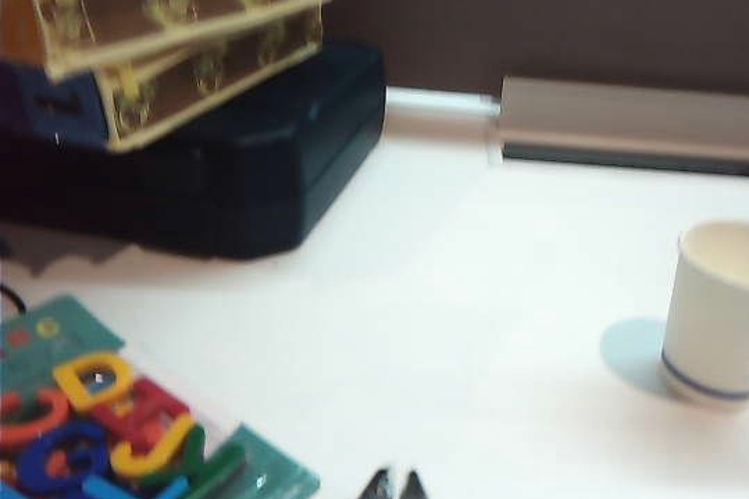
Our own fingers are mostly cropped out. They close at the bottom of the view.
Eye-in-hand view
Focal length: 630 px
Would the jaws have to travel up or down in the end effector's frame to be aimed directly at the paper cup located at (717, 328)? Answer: down
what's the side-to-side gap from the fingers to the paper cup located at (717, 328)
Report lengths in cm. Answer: 13.4 right
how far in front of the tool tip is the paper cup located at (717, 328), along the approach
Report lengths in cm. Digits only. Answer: 18.6
